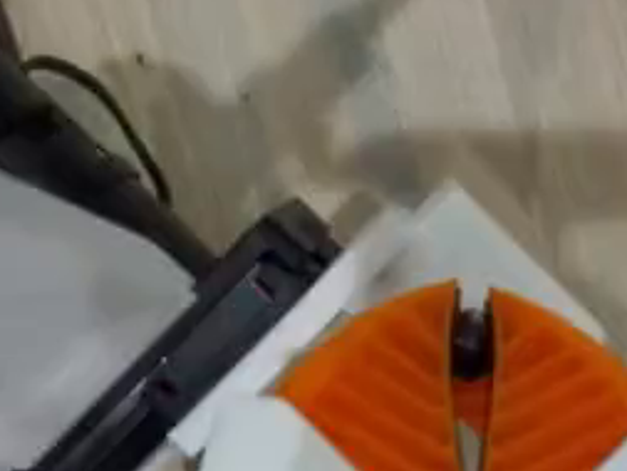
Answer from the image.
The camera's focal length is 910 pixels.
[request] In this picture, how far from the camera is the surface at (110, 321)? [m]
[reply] 0.196 meters.
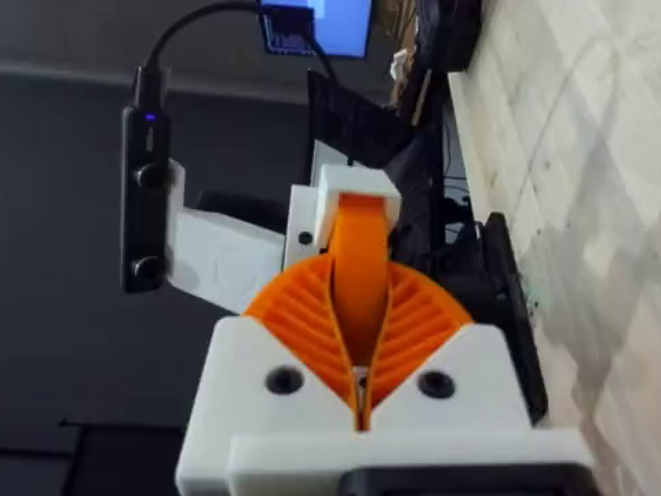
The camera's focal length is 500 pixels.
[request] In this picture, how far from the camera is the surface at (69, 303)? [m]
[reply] 2.263 meters.
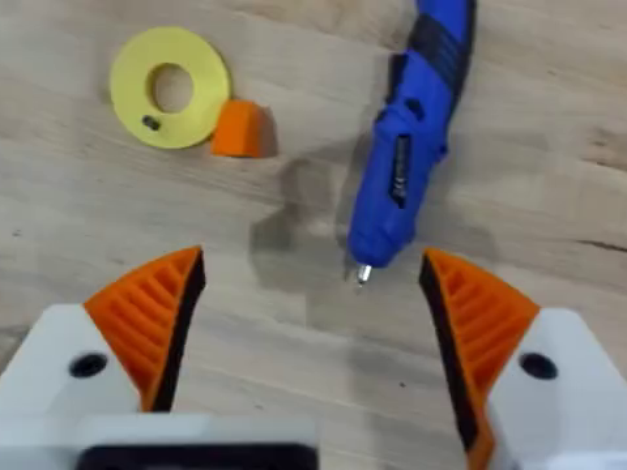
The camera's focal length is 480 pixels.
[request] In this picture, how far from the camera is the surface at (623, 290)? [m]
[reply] 0.387 meters.
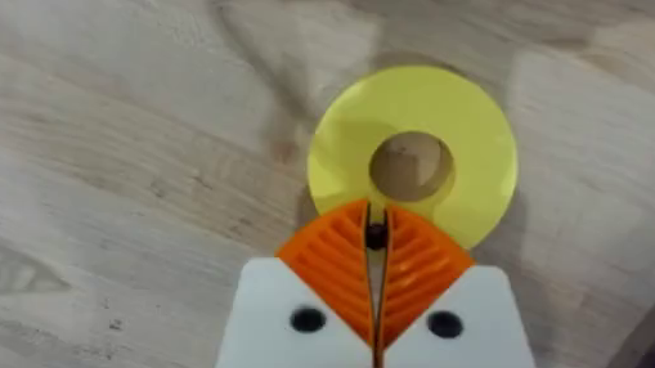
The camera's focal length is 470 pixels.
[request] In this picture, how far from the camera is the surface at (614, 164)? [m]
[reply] 0.207 meters.
